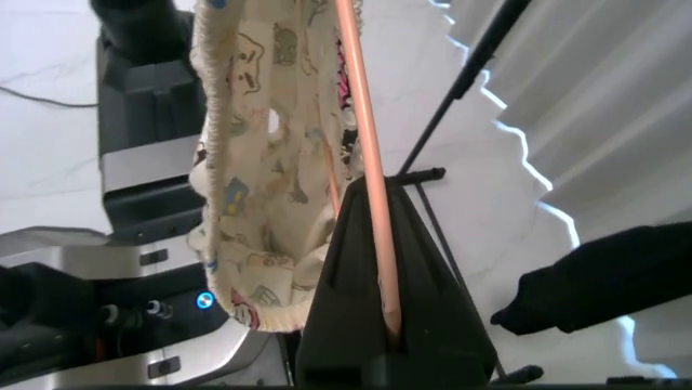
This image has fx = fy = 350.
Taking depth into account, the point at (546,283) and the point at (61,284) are 77.6 cm apart.
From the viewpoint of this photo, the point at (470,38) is 167.5 cm away.
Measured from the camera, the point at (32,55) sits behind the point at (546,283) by 48.0 cm.
